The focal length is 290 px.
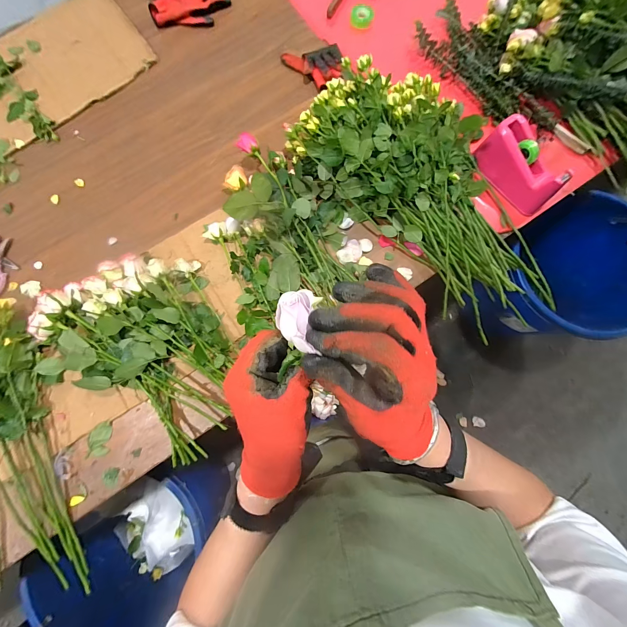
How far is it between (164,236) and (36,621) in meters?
1.08

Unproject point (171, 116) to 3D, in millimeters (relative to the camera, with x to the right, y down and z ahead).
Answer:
(-368, -510, 754)

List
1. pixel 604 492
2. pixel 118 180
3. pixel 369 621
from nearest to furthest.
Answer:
pixel 369 621, pixel 118 180, pixel 604 492

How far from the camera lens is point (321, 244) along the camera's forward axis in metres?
0.70

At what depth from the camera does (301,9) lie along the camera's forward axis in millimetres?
814

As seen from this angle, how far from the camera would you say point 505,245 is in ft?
2.24

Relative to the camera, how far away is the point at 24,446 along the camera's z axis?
608 millimetres

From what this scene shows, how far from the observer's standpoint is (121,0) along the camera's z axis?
0.80m

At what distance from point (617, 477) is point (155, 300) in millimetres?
1894

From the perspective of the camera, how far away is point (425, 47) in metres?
0.77

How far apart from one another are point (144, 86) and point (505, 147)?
91.8 centimetres

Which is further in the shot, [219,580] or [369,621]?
[219,580]

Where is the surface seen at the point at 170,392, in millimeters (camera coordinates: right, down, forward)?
(-311, 173, 632)

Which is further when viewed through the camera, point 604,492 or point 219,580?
point 604,492

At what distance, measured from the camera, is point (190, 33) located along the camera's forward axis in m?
0.80

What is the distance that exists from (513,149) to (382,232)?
13.31 inches

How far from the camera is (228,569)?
0.880 ft

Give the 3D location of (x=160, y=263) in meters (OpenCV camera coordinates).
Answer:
(-0.329, -0.107, 0.625)

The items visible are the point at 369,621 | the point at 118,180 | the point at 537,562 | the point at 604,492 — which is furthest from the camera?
the point at 604,492

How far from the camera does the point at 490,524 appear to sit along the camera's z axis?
23.7 cm

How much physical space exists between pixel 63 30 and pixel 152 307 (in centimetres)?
85.7

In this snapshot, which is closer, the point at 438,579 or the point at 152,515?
the point at 438,579

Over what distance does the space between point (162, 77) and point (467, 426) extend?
5.496 feet
